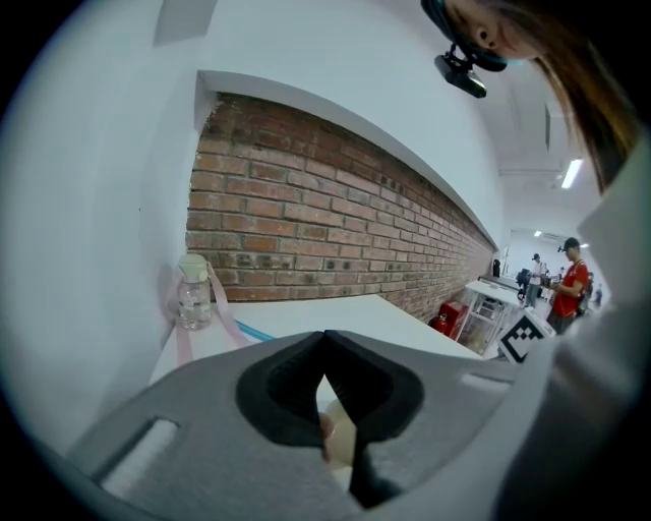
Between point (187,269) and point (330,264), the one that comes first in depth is point (187,269).
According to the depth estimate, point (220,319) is 14.4 in from the camera.
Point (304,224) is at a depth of 20.9 in.
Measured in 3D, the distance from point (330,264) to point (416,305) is 33.8 in.
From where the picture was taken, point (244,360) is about 2.4 in away.
